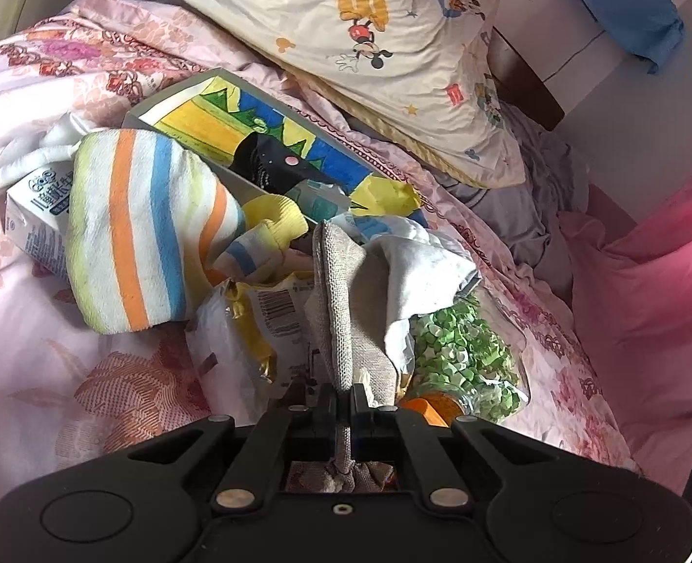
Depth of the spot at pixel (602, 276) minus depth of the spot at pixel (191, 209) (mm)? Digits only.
680

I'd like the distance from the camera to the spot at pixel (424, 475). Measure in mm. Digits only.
65

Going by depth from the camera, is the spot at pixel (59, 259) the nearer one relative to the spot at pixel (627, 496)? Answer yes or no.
No.

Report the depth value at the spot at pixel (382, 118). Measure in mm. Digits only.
613

